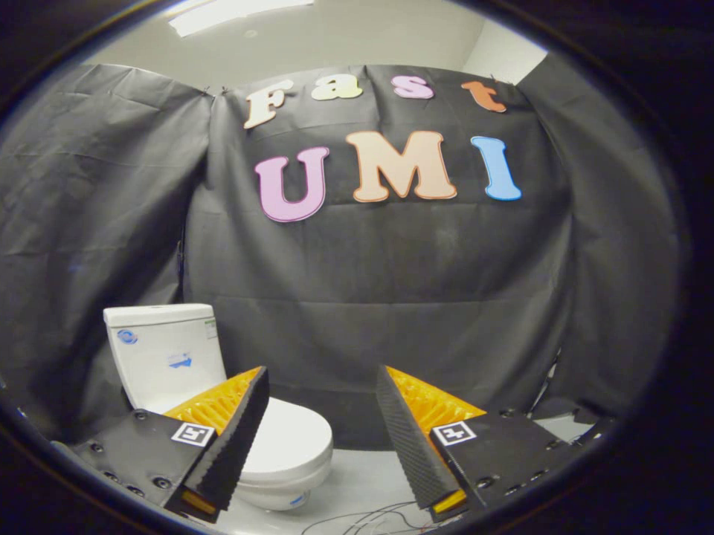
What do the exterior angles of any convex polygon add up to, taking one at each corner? They always add up to 360 degrees.
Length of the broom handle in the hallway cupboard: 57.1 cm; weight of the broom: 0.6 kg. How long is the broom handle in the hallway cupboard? 57.1 cm
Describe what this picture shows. A fisheye view past two black and yellow gripper fingers shows a white toilet in front of dark curtains decorated with colourful letters.
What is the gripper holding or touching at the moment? The gripper's jaws are open and it isn't holding anything.
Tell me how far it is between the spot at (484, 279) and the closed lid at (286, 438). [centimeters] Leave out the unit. 73.8
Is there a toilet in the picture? Yes, there is.
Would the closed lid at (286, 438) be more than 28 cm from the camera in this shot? Yep
